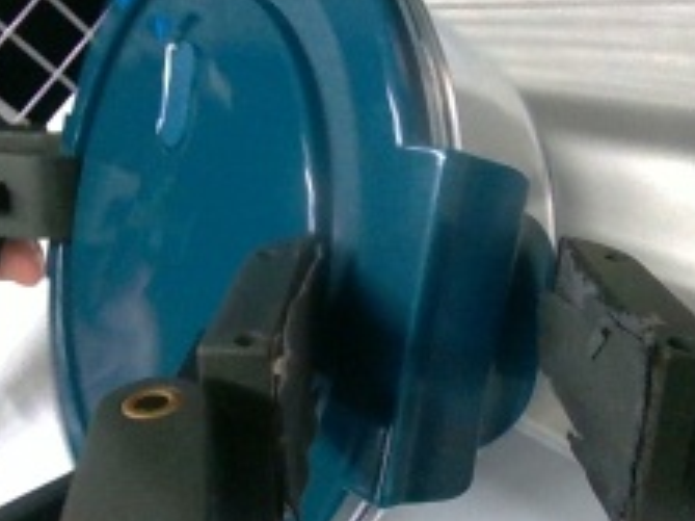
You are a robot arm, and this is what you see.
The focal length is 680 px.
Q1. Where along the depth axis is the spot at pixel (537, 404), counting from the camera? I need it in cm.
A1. About 16 cm.

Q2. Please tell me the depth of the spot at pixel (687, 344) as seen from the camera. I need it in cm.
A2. About 7 cm.

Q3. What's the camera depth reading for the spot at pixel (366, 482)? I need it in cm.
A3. About 9 cm.

